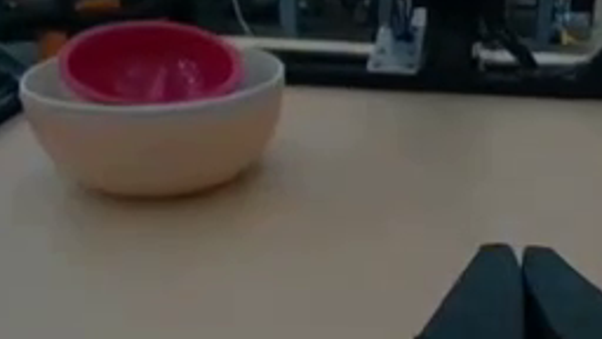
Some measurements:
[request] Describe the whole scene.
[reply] A pinkish-red bowl sits inside a larger pale bowl at the upper left of a light tan tabletop. Dark gripper fingers show at the lower right, and most of the table is bare. Dark bars and blurry equipment fill the background.
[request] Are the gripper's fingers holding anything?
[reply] No, nothing is held.
[request] distance from camera to the magenta-red bowl seen at [146, 62]? Report lengths in cm. Roughly is fine. Tell me briefly.
[reply] It's 59 cm away.
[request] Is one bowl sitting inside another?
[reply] Yes, they are nested.
